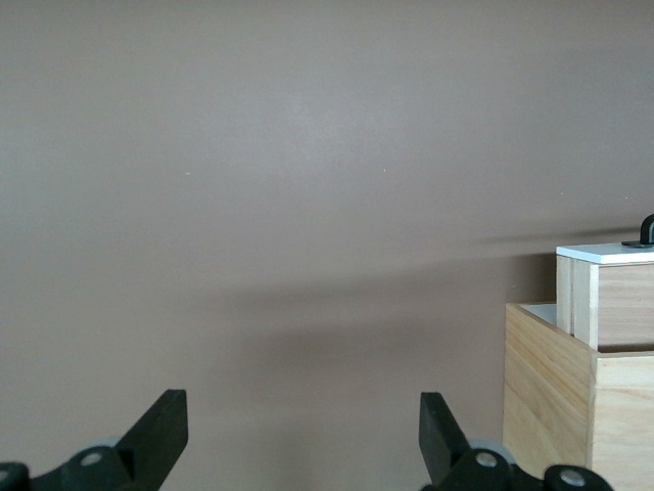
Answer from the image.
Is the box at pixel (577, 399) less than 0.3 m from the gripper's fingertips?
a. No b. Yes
a. No
